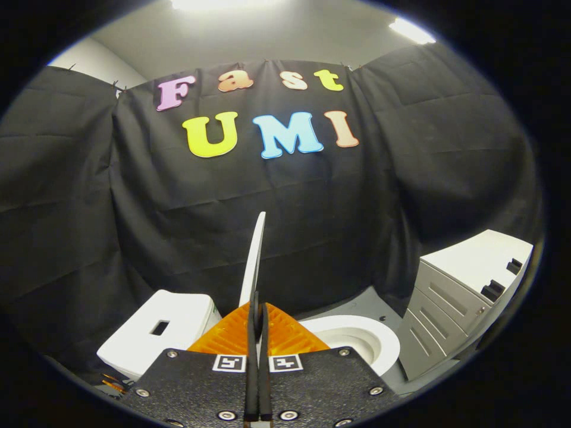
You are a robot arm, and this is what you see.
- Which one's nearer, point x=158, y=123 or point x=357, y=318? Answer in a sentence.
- Point x=357, y=318 is nearer the lens.
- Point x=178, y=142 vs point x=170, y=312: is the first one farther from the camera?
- yes
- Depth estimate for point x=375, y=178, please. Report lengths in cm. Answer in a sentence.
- It's 118.2 centimetres away.
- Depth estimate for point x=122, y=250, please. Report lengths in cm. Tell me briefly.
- About 80.9 centimetres from the camera.
